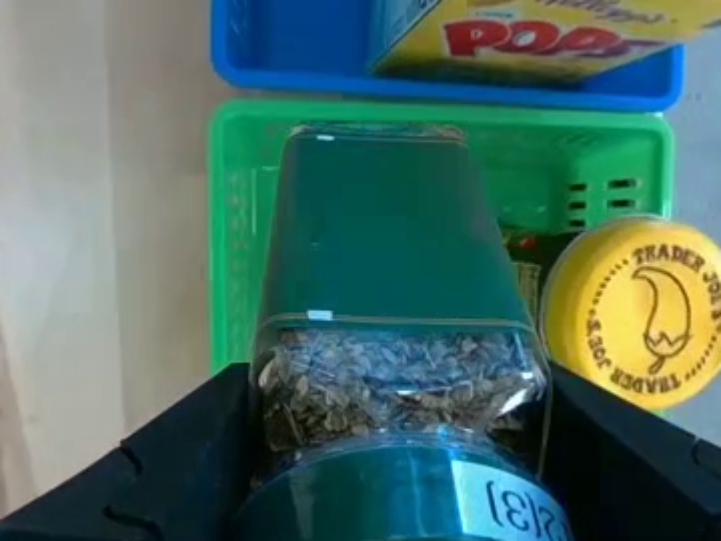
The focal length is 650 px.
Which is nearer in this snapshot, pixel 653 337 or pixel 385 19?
pixel 653 337

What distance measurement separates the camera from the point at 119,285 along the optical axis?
23.9cm

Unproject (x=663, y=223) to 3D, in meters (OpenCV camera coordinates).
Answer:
(0.073, -0.011, 0.159)

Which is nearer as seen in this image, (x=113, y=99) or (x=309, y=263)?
(x=309, y=263)

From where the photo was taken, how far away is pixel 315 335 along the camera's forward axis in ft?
0.29

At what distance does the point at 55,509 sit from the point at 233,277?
0.14 metres

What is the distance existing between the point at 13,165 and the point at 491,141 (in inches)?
6.64

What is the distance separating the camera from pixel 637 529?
70 mm

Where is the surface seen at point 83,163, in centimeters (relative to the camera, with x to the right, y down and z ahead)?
(-10.0, -3.9, 23.3)

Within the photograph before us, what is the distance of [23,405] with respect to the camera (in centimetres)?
23.4

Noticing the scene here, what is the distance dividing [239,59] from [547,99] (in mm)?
98

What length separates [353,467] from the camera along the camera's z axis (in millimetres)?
71

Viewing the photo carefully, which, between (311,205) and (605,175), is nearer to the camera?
(311,205)

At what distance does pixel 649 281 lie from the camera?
15.8 cm

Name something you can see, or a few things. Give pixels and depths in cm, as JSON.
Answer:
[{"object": "green bin", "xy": [227, 211], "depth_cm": 19.3}, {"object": "yellow-lidded jar", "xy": [641, 315], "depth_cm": 16.0}]

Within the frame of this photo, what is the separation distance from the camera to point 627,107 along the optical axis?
21.3 centimetres

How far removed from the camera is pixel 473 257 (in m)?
0.10
